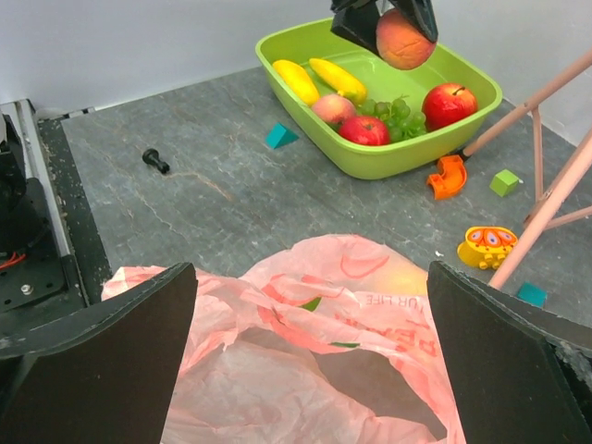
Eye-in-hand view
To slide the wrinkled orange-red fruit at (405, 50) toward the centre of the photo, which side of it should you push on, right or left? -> Right.
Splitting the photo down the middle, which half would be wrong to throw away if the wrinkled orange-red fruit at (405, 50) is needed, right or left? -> Right.
